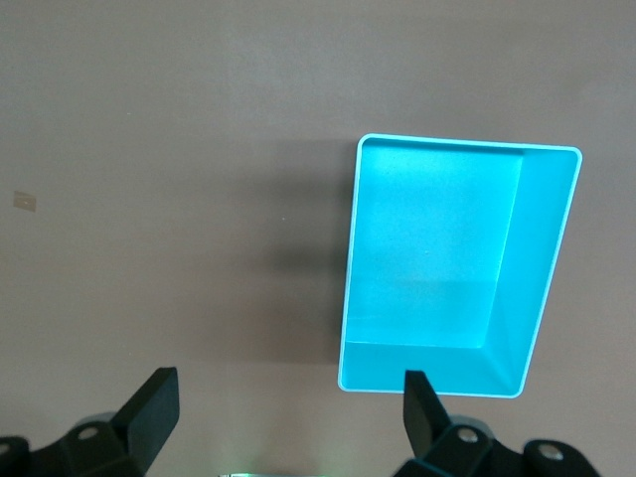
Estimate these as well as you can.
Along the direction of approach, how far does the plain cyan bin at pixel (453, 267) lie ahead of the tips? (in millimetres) Looks like 384 millimetres.
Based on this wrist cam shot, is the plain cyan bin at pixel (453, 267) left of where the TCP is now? No.
